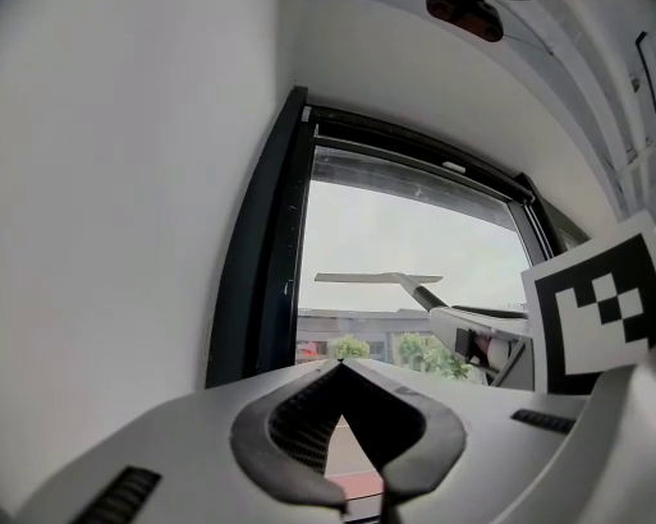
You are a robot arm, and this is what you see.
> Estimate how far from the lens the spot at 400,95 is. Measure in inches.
about 16.1 inches
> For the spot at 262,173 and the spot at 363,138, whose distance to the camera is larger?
the spot at 363,138
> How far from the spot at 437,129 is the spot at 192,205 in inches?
about 26.7 inches
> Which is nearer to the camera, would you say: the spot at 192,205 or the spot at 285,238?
the spot at 192,205
